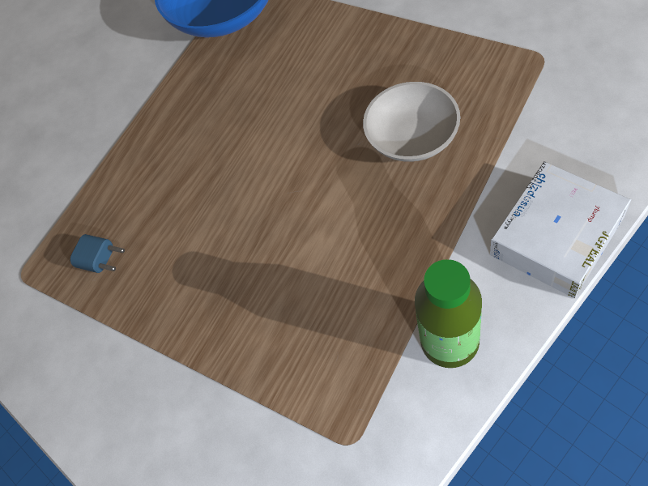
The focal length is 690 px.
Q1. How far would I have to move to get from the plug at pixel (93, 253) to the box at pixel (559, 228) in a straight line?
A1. 40.3 cm

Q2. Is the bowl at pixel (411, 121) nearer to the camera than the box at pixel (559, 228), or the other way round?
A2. The box

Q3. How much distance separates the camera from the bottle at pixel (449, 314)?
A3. 46.6 cm

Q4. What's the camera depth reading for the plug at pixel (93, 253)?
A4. 62.8 cm

